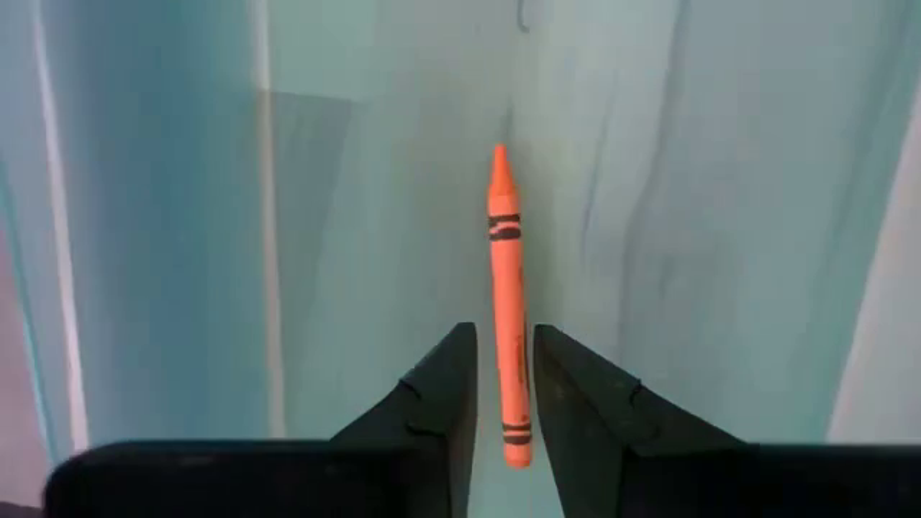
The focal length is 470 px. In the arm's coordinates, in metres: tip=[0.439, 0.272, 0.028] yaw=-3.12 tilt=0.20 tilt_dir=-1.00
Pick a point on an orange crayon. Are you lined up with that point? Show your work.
Orange crayon: pixel (504, 294)
Spot straight below the gripper: (509, 321)
Offset right in the image ≈ -0.001 m
Offset up in the image ≈ 0.007 m
Image right, in the arm's axes = (cos(yaw), sin(yaw)) = (cos(-3.12), sin(-3.12)) = (-1.000, -0.022)
Image up, in the arm's axes = (-sin(yaw), cos(yaw)) = (0.022, -1.000)
Move = offset right · image right + offset up · image up = -0.001 · (-1.000, -0.022) + 0.007 · (0.022, -1.000) = (0.001, -0.007) m
Target = tip + move = (0.439, 0.272) + (0.001, -0.007) = (0.440, 0.265) m
Distance to move = √(0.001² + (-0.007)²) = 0.007 m
Lined up (within 0.02 m)? 0.007 < 0.02, so yes
